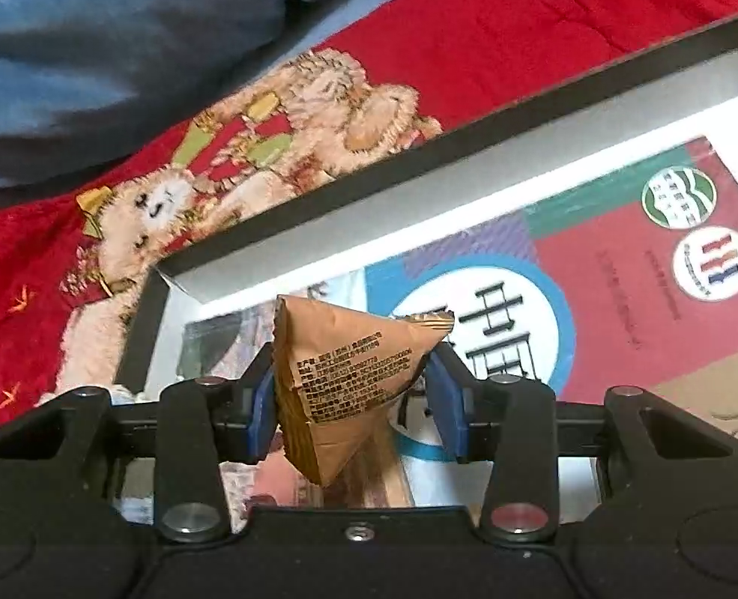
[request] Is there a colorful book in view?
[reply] yes
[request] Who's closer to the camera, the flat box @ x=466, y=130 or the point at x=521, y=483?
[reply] point at x=521, y=483
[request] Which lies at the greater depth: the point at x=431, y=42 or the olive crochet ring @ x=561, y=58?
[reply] not in view
